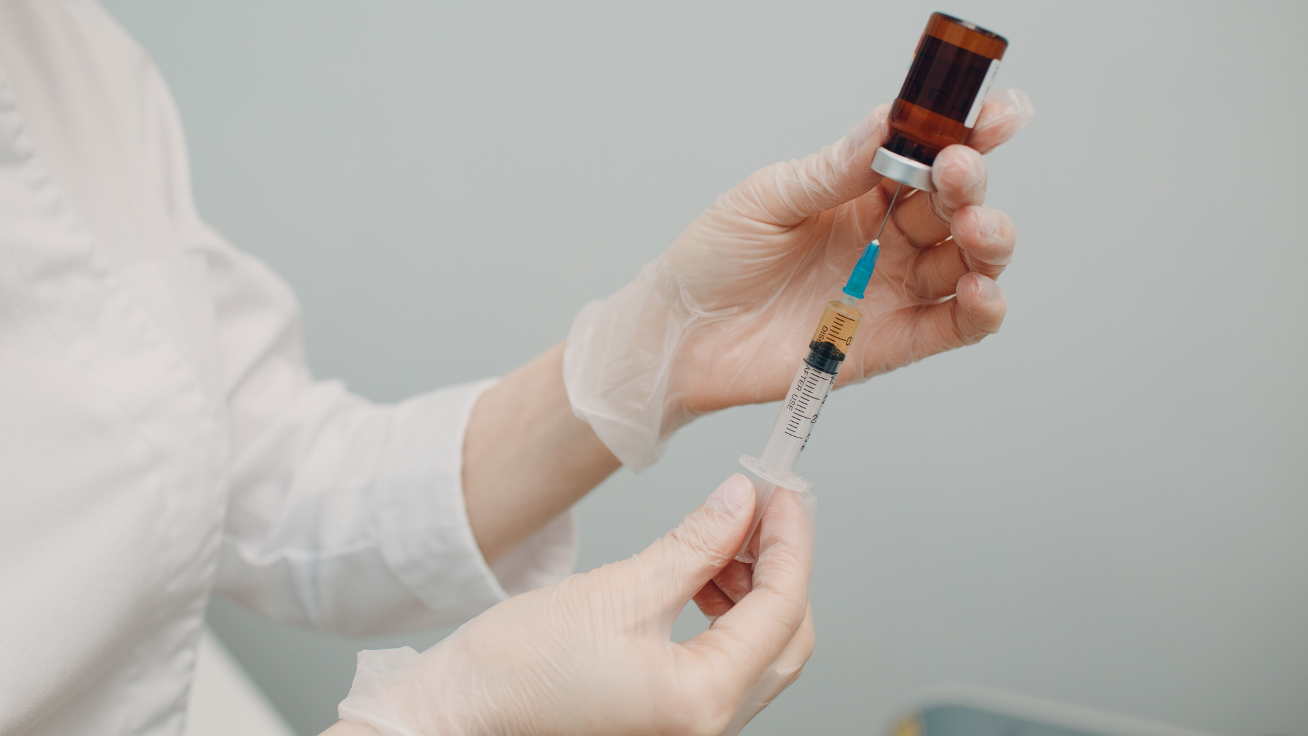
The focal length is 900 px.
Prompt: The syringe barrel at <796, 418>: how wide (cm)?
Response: 1.1 cm

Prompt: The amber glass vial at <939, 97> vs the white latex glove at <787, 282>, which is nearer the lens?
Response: the amber glass vial

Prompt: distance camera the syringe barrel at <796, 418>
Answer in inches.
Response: 10.5 in

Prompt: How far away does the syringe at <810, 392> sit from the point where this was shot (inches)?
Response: 10.4 in

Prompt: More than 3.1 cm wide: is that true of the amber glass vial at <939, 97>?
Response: no

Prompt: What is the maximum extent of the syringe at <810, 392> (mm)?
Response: 118 mm

